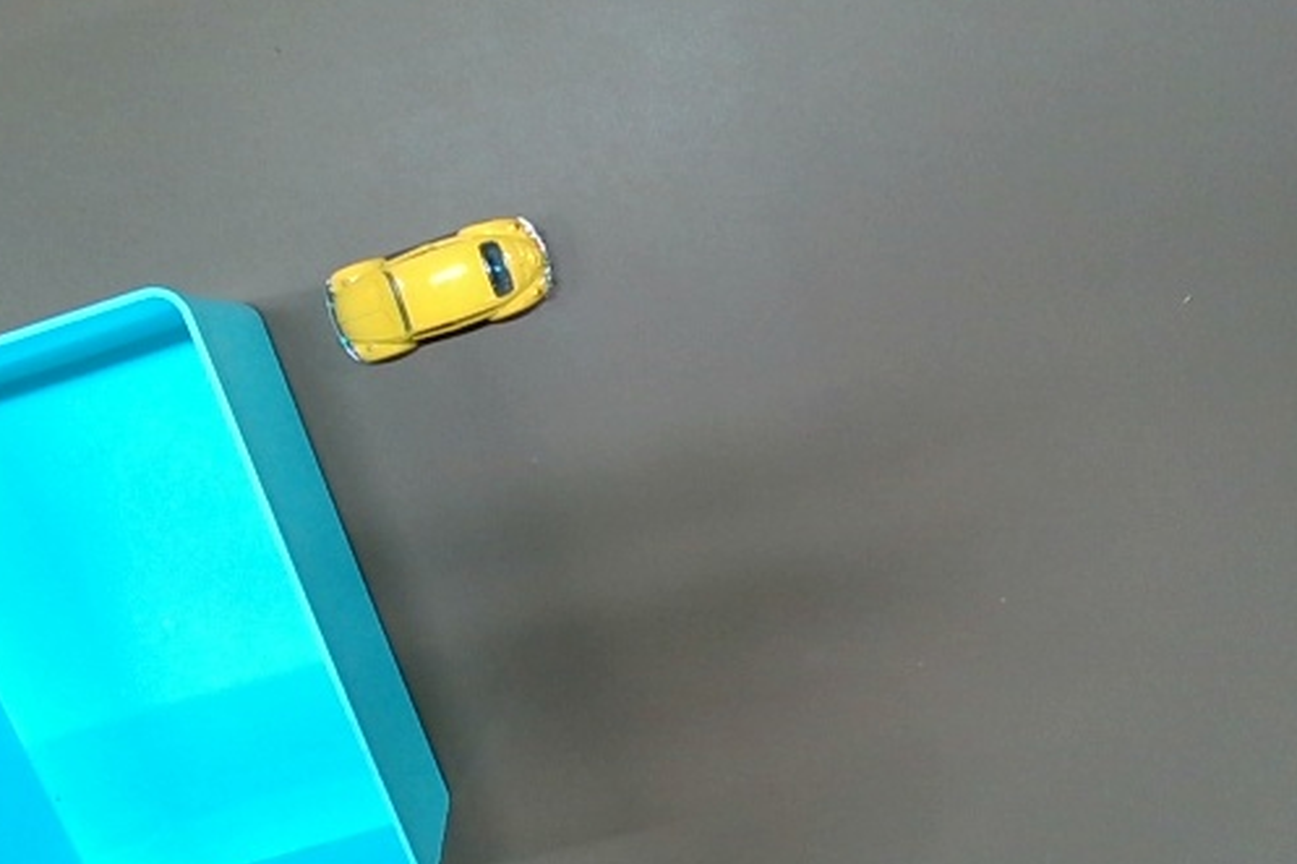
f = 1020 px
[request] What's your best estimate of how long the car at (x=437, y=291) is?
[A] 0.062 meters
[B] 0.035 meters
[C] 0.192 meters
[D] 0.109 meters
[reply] D
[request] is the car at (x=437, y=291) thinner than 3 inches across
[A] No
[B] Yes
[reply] B
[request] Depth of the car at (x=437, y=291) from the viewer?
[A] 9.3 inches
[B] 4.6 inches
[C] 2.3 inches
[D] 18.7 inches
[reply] D
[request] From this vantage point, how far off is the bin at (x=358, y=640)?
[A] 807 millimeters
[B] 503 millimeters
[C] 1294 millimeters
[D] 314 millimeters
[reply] B
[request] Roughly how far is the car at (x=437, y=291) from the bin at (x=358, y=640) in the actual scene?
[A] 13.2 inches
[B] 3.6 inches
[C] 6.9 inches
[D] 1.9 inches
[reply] C
